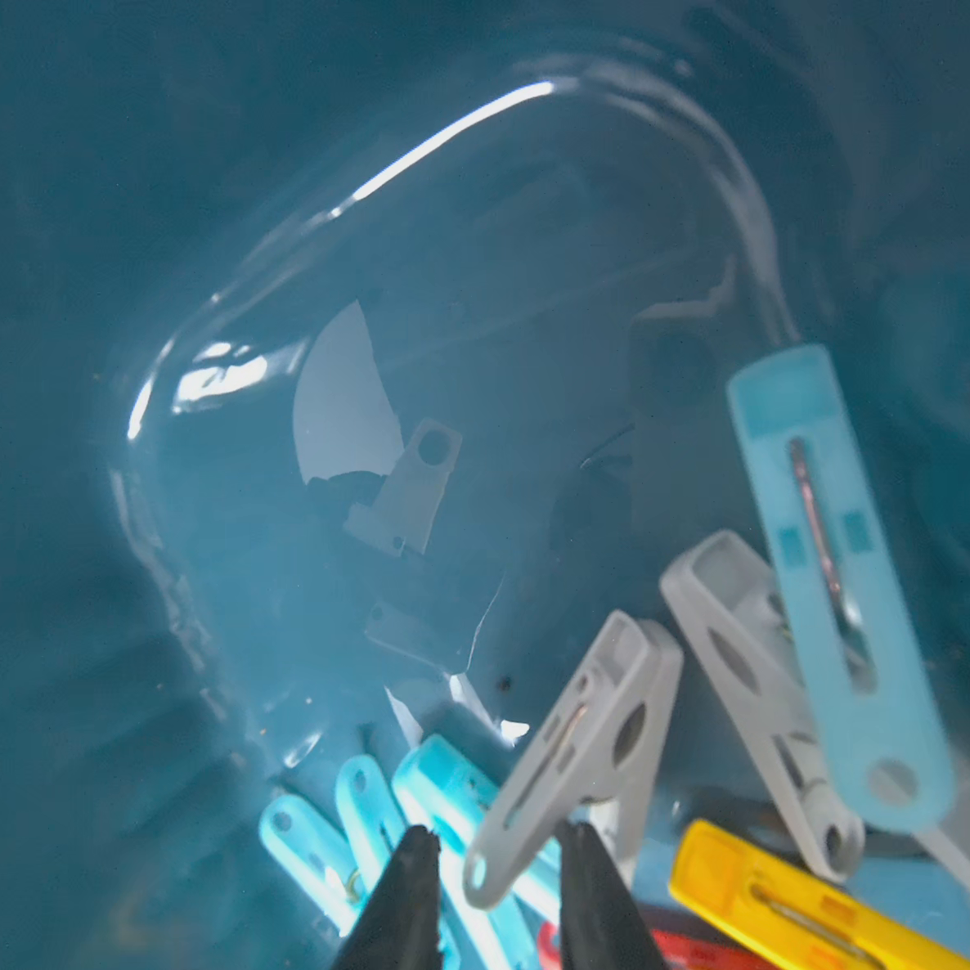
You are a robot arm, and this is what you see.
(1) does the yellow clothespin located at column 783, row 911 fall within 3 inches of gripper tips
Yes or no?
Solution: yes
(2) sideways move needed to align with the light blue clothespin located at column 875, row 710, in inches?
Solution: Best guess: 1.7 inches right.
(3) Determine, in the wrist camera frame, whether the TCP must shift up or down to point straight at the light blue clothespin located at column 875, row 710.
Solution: Nudge it up.
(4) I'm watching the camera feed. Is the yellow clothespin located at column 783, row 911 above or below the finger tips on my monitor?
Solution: The yellow clothespin located at column 783, row 911 appears below the finger tips in the image.
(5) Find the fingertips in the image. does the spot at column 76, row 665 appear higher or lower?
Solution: The spot at column 76, row 665 is higher in the image.
